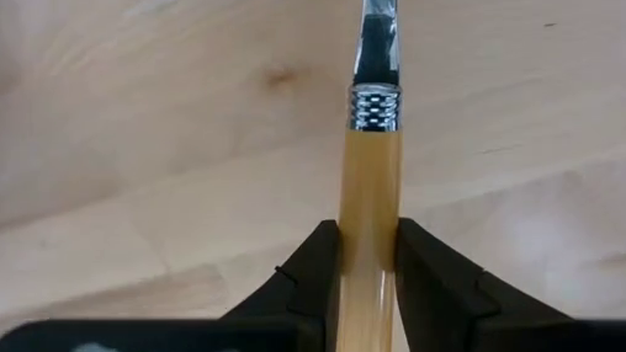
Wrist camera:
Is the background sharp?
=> No, it's somewhat blurry
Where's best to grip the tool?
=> By its wooden handle
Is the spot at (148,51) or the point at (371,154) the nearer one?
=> The point at (371,154) is nearer the lens.
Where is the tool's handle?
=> It is between the two black gripper fingers, above a light wooden surface.
